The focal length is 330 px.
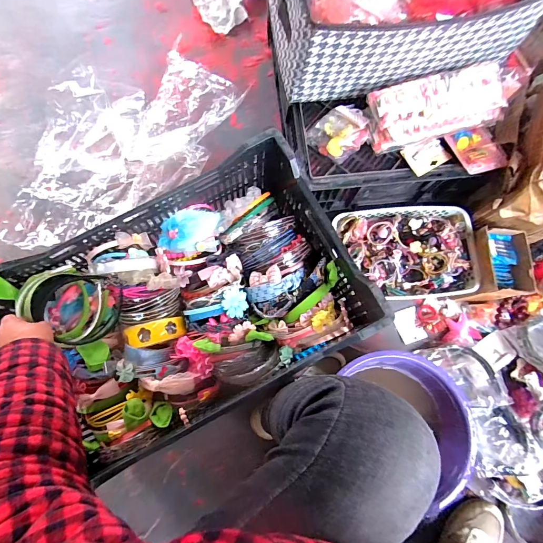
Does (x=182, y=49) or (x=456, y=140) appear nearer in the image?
(x=456, y=140)

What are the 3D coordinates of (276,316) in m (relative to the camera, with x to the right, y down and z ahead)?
(0.007, 0.089, 0.636)

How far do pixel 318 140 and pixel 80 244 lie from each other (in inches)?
19.50

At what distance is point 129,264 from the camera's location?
0.618m

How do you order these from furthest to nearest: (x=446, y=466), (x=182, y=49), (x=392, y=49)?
1. (x=182, y=49)
2. (x=446, y=466)
3. (x=392, y=49)

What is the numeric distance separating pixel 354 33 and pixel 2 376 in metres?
0.674

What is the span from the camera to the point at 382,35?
0.541m

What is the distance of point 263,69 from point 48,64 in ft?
1.968

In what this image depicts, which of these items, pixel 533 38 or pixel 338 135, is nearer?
pixel 338 135

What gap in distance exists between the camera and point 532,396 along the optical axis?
2.353ft

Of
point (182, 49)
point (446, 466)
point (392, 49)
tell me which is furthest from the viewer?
point (182, 49)

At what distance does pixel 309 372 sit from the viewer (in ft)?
2.267

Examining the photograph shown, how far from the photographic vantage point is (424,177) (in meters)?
0.703

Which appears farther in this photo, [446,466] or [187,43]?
[187,43]

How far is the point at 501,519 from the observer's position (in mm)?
657

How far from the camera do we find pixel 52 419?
329 mm

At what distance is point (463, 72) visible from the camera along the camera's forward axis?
0.641m

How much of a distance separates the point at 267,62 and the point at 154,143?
40.0cm

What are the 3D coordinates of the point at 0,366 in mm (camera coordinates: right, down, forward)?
(-328, 115, 369)

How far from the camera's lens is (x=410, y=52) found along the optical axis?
589mm

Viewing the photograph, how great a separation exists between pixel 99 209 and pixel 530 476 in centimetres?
109.0

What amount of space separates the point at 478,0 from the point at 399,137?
0.214 meters

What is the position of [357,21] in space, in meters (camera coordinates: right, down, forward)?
(0.131, -0.390, 0.563)
